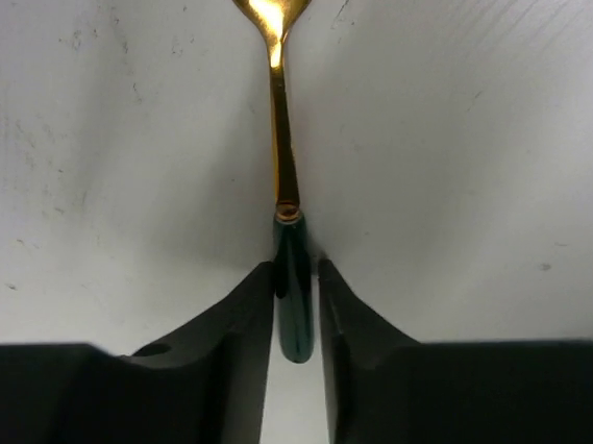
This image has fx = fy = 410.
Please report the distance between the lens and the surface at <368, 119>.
About 108 millimeters
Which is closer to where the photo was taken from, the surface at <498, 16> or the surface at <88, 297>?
The surface at <498, 16>
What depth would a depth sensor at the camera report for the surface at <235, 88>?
About 106 millimeters
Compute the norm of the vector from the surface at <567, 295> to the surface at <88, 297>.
About 188 millimeters
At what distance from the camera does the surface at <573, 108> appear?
About 100 millimeters
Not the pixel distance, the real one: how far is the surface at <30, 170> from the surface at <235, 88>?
About 75 millimeters
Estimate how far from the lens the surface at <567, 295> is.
About 145 millimeters
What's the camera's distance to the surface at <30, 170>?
About 132 millimeters
